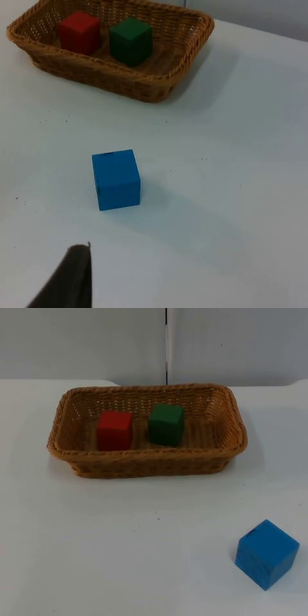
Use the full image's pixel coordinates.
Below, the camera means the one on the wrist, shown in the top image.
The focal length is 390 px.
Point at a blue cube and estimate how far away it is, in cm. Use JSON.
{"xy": [116, 179], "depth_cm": 43.5}
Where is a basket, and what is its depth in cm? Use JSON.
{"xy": [108, 77], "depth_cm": 57.4}
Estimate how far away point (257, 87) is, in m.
0.601
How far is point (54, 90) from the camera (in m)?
0.623
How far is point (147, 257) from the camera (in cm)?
42.5
